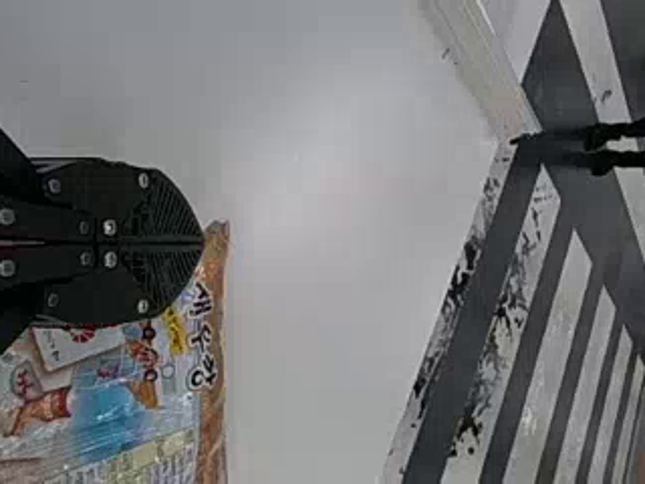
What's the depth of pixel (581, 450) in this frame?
347.9 centimeters.
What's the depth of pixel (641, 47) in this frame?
370.8 centimeters.
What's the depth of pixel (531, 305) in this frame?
250.6 centimeters.
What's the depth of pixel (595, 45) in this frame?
286.8 centimeters.
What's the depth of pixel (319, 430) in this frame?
34.1 centimeters.
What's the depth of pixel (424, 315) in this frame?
42.5 centimeters.
